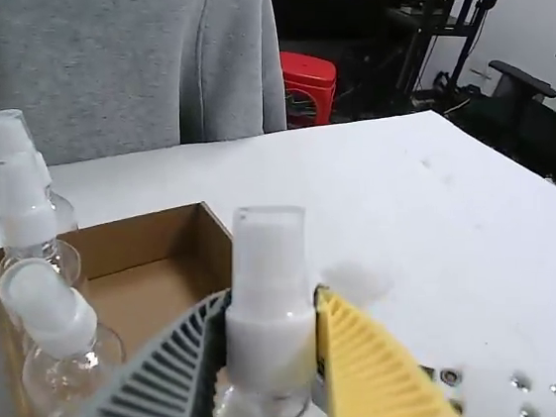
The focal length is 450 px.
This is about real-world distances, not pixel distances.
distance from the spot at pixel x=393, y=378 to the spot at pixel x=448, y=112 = 254.3 cm
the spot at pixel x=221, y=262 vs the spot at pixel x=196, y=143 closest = the spot at pixel x=221, y=262
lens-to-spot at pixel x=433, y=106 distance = 256.8 cm
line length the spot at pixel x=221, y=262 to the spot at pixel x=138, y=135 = 20.7 cm
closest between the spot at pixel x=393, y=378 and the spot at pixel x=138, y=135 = the spot at pixel x=393, y=378
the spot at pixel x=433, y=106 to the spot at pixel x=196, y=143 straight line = 231.7 cm
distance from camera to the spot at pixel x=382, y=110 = 225.8 cm
